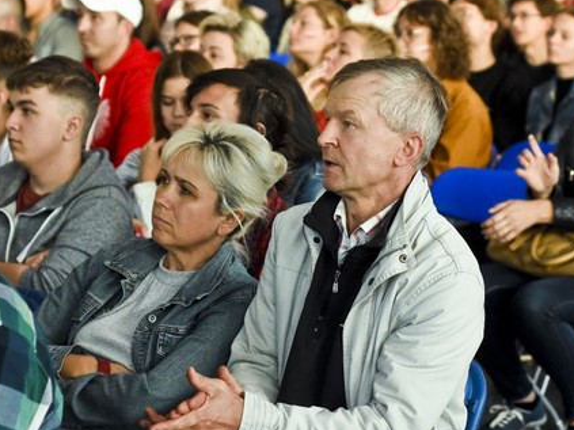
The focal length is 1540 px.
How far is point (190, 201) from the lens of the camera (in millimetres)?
3344

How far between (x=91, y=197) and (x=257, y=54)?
6.60 feet

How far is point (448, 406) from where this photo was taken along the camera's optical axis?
3.02 m

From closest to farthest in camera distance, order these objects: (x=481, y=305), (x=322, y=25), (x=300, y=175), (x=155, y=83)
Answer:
(x=481, y=305) → (x=300, y=175) → (x=155, y=83) → (x=322, y=25)

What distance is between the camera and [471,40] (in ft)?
24.0

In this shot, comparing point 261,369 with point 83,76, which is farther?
point 83,76

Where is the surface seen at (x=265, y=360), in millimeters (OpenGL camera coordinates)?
(-43, -292, -3120)

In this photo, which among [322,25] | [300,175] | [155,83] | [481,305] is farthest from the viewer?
[322,25]

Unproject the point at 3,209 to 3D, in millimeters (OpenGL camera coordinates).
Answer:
(-793, 16, -4346)

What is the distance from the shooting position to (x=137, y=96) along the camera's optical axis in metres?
6.20

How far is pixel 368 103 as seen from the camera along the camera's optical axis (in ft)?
10.2

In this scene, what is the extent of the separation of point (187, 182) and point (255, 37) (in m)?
2.78

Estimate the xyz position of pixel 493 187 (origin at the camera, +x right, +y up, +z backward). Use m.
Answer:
(0.68, 0.09, -5.06)

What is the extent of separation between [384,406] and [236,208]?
2.23ft

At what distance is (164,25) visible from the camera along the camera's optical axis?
29.1 ft

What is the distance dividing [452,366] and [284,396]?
1.16 feet

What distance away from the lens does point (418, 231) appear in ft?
9.94

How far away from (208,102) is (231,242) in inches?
38.4

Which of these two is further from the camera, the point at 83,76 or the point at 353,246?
the point at 83,76

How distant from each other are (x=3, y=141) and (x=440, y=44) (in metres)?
1.85

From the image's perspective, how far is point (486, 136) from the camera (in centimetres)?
593

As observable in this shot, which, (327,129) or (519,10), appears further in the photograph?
(519,10)

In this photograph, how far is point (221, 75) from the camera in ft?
14.3
